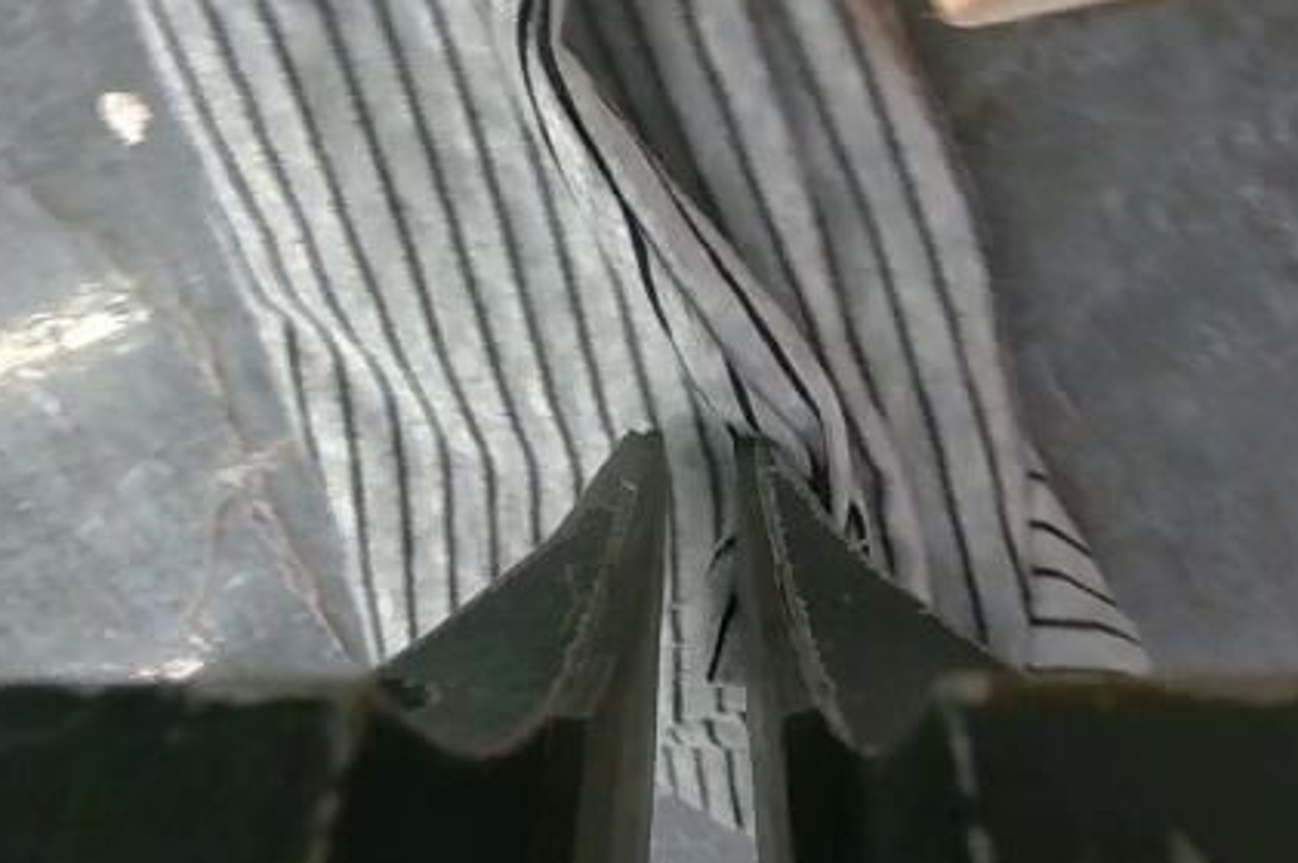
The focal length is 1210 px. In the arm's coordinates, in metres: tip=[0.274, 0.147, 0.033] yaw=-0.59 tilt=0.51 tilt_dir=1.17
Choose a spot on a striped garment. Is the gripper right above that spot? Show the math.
Striped garment: pixel (575, 171)
Where the gripper would land: (706, 436)
Error right in the image: about -0.015 m
Error up in the image: about 0.035 m
Image right, in the arm's axes = (cos(yaw), sin(yaw)) = (cos(-0.59), sin(-0.59)) = (0.831, -0.556)
Image up, in the arm's axes = (-sin(yaw), cos(yaw)) = (0.556, 0.831)
Move = error right * image right + error up * image up = -0.015 * (0.831, -0.556) + 0.035 * (0.556, 0.831) = (0.007, 0.037) m
New position = tip + move = (0.274, 0.147) + (0.007, 0.037) = (0.281, 0.184) m
Distance to move = sqrt(0.007^2 + 0.037^2) = 0.038 m
Lined up (within 0.02 m)? 0.038 >= 0.02, so no
